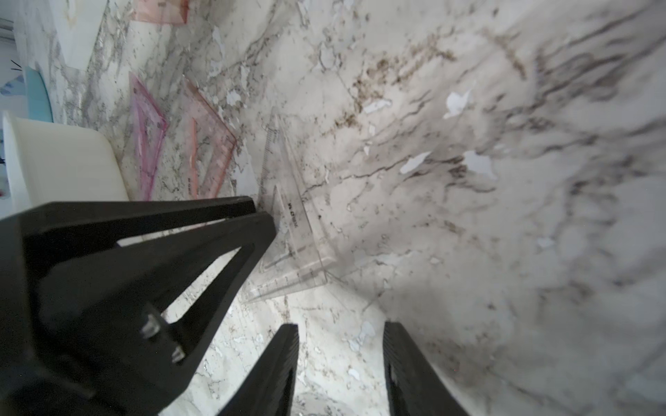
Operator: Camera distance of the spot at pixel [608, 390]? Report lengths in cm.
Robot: 6.6
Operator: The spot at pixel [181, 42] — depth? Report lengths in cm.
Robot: 15.8
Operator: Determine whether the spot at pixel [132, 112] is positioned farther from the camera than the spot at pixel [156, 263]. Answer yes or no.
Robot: Yes.
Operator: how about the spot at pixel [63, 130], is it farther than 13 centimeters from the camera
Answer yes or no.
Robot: Yes.
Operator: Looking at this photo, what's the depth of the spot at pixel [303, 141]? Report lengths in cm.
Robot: 11.3
